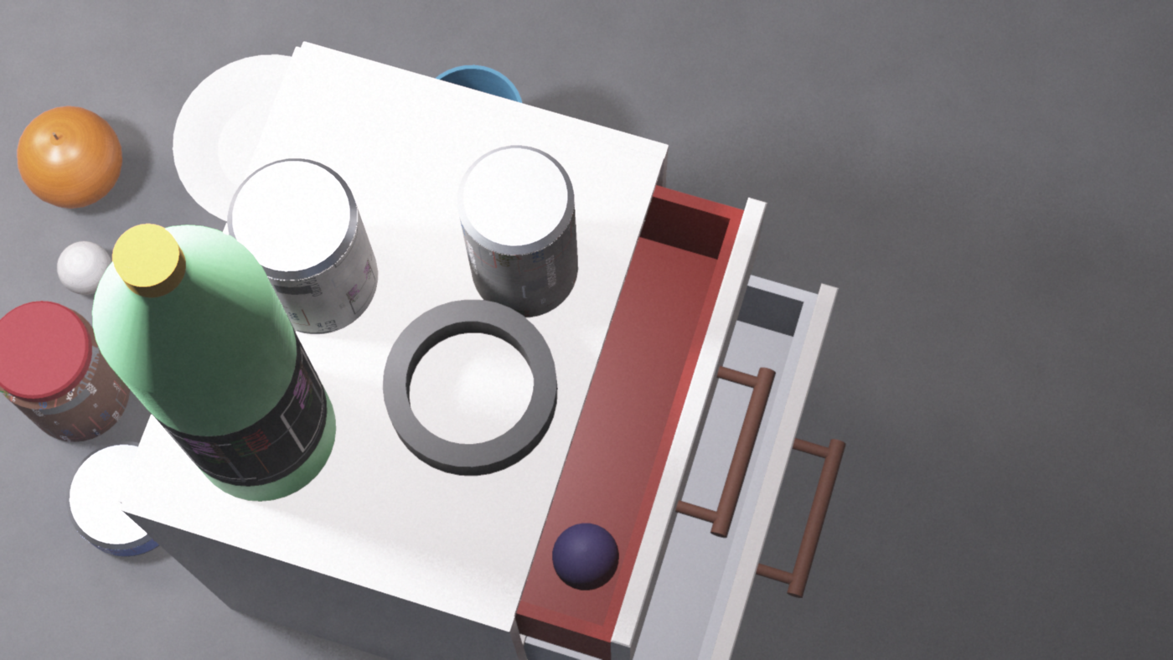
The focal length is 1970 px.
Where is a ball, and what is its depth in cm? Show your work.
Location: (83, 267)
Opposite edges: (69, 290), (93, 243)
Span in the image = √((93 - 69)² + (290 - 243)²) = 53 px
Physical span ≈ 4.2 cm
Depth = focal length · physical span / span in the image = 1970 · 4.2 / 53 = 156.1 cm
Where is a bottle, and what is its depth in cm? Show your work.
Location: (214, 358)
Opposite edges: (151, 413), (280, 304)
Span in the image = √((280 - 151)² + (413 - 304)²) = 169 px
Physical span ≈ 8.8 cm
Depth = focal length · physical span / span in the image = 1970 · 8.8 / 169 = 102.6 cm
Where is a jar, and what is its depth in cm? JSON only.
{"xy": [59, 372], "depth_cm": 143.9}
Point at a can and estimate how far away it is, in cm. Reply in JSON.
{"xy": [307, 242], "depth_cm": 110.3}
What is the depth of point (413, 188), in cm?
123.1
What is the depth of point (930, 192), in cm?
160.4
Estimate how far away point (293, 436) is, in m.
1.088
